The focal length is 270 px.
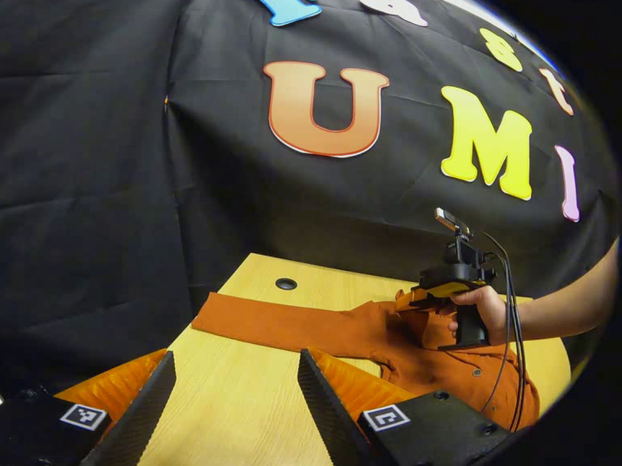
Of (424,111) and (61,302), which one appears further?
(424,111)

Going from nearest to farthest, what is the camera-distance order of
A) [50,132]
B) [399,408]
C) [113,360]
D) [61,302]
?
[399,408]
[50,132]
[61,302]
[113,360]

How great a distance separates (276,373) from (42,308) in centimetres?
53.9

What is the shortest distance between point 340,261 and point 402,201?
24.8 centimetres

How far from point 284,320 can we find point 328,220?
1.005 ft

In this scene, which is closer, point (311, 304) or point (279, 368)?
point (279, 368)

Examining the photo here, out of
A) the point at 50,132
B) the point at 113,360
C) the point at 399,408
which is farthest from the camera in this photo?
the point at 113,360

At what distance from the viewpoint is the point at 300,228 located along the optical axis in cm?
68.1

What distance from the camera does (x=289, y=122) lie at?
0.570 meters

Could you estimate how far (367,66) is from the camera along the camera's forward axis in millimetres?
519

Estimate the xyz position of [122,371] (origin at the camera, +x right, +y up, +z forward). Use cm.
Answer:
(-8.4, -7.5, 8.1)

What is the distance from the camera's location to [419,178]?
588mm

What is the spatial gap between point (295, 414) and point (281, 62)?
801mm

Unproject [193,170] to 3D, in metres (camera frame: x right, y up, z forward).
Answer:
(-0.302, 0.196, 0.619)

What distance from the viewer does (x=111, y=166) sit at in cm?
43.2

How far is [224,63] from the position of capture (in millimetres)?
512

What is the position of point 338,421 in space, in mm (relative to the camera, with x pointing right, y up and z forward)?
(17, -79, 74)

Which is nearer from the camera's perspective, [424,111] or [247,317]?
[247,317]

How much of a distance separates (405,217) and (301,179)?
0.911 ft

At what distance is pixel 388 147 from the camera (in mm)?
575

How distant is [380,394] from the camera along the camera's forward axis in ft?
0.300

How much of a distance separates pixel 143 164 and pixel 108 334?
1.694 feet

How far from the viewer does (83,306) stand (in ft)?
1.349
